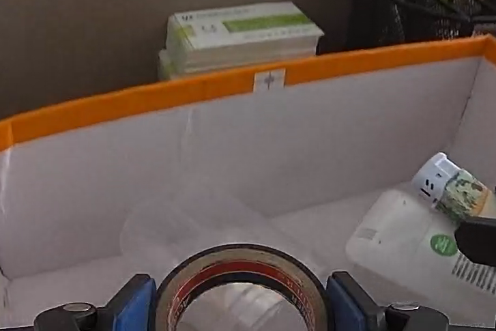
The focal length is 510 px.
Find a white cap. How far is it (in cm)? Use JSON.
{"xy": [434, 174], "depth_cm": 19.3}
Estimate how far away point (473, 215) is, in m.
0.177
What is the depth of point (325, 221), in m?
0.290
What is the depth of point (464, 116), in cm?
29.8
